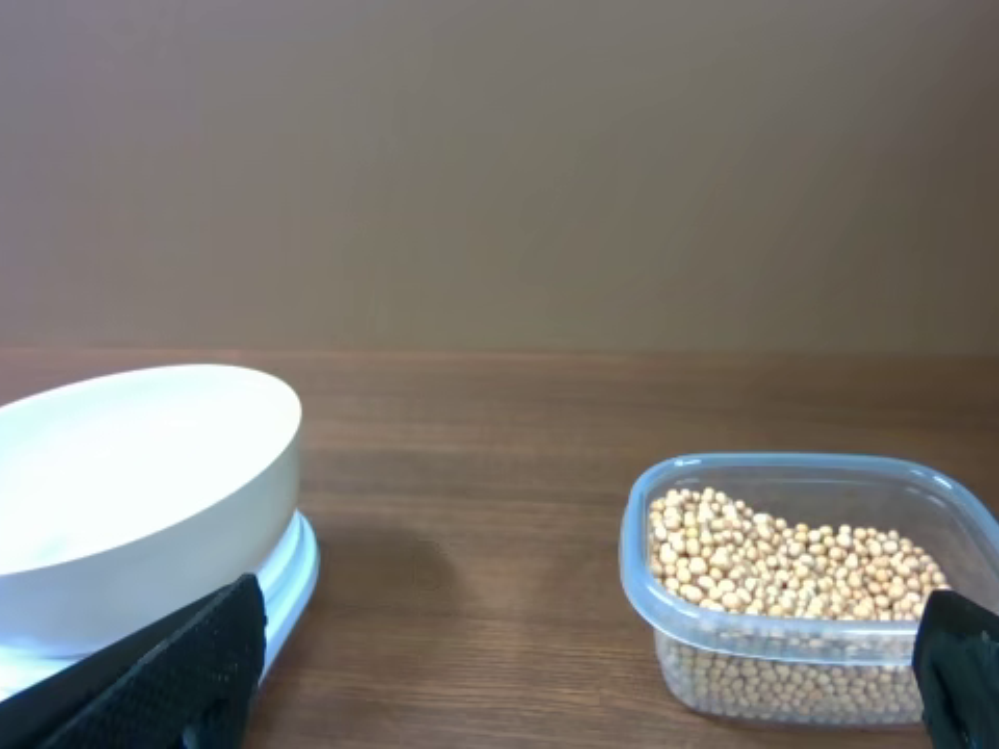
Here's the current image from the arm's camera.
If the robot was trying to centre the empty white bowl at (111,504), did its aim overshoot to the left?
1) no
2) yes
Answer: 1)
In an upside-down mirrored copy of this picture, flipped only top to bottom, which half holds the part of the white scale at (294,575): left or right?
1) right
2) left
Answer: 2)
